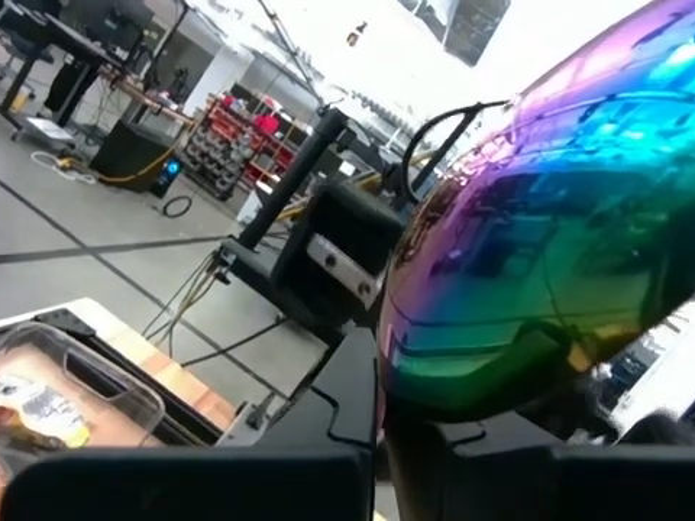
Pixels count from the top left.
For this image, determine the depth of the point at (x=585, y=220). about 2.4 inches
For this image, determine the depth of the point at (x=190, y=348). about 104.4 inches
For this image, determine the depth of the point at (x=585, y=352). about 2.5 inches
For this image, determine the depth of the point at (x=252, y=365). about 114.0 inches
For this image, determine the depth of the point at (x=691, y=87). about 2.4 inches
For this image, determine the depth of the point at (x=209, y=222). about 193.5 inches
